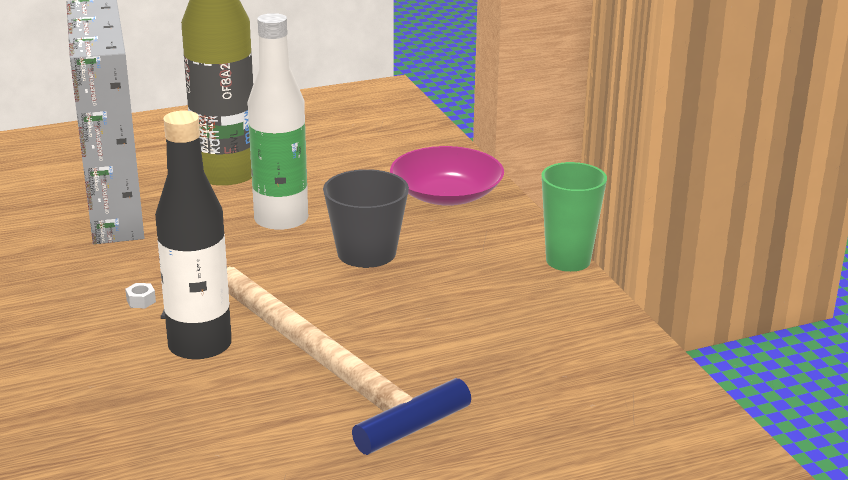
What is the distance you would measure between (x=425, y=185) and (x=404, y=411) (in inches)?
18.54

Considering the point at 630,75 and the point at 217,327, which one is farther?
the point at 630,75

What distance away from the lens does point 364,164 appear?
1625 mm

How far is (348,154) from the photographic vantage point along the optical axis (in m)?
1.649

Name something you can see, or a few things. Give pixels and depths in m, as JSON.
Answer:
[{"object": "bottle", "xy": [277, 132], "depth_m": 1.424}, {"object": "hammer", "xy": [354, 372], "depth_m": 1.202}]

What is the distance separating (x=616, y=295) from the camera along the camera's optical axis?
136.6 cm

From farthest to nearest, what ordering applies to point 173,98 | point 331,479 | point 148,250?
point 173,98, point 148,250, point 331,479

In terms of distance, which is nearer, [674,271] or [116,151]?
[116,151]

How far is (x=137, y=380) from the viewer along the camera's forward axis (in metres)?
1.227

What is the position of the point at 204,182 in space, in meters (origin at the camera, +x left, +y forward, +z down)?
(0.194, 1.196, -0.051)

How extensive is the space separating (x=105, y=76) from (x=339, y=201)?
0.271 meters

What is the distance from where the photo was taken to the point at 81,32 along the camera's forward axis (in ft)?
4.612

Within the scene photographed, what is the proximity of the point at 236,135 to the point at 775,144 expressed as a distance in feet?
4.369

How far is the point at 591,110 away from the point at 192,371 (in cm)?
153.5

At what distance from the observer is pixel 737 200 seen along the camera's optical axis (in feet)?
8.459

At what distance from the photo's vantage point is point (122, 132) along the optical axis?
54.87 inches

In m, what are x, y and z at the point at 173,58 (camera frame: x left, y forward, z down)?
(0.336, 1.821, -0.244)

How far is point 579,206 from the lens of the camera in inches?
53.56
